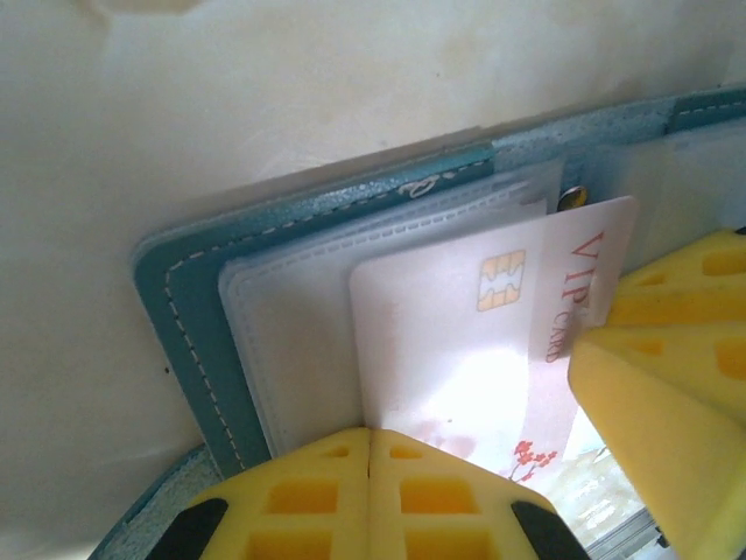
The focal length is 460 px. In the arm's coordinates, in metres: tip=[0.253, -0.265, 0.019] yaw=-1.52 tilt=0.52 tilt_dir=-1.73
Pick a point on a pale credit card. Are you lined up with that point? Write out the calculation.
Pale credit card: pixel (466, 337)
Going straight down, the gripper lands at: (356, 432)
Gap right in the picture ≈ 0.018 m
Gap up in the picture ≈ 0.025 m
Picture right, in the arm's axes = (cos(yaw), sin(yaw)) = (cos(-1.52), sin(-1.52)) = (0.051, -0.999)
Picture up, in the arm's axes = (-sin(yaw), cos(yaw)) = (0.999, 0.051)
Move = gap right × picture right + gap up × picture up = 0.018 × (0.051, -0.999) + 0.025 × (0.999, 0.051) = (0.026, -0.017) m
Goal = tip + move = (0.253, -0.265) + (0.026, -0.017) = (0.279, -0.282) m
Distance to move = √(0.026² + (-0.017)²) = 0.031 m
Lined up (within 0.02 m)? 0.031 ≥ 0.02, so no
